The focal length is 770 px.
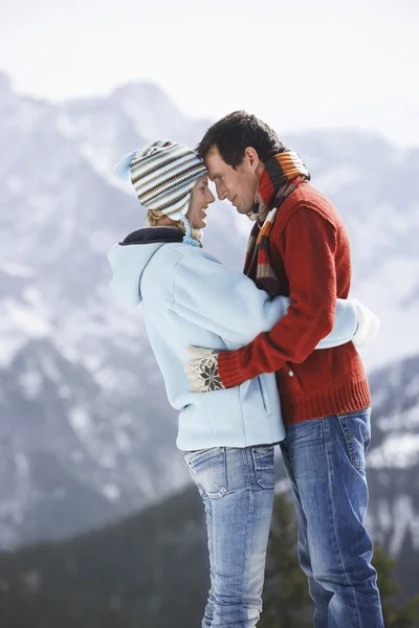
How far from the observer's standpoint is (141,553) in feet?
261

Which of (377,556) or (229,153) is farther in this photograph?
(377,556)

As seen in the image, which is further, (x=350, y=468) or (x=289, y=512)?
(x=289, y=512)

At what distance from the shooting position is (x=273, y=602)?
20.8 m

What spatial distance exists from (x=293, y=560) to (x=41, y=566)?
206ft

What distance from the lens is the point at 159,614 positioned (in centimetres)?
7725

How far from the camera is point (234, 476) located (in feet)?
10.3

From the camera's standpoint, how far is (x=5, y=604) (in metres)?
65.4

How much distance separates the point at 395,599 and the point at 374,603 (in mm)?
56550

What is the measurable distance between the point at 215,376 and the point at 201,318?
0.24 m

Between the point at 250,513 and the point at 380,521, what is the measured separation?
259ft

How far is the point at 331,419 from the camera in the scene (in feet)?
10.3

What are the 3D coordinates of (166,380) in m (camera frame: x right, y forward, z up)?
(-0.19, 3.42, -0.30)

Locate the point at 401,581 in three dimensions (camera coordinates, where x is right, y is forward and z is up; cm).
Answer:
(1581, 6328, -2201)

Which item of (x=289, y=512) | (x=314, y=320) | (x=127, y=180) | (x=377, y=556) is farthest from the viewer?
(x=289, y=512)

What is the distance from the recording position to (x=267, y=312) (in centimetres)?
308

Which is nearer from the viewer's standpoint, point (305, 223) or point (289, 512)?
point (305, 223)

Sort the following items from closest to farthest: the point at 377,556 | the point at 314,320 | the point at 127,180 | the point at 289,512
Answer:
1. the point at 314,320
2. the point at 127,180
3. the point at 377,556
4. the point at 289,512

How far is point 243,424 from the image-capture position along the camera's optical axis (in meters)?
3.13

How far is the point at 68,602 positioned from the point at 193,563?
13.3 m

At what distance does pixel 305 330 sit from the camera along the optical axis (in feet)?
9.75

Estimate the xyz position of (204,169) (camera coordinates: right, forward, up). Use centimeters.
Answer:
(-2, 338, 64)

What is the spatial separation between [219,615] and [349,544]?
0.61 m
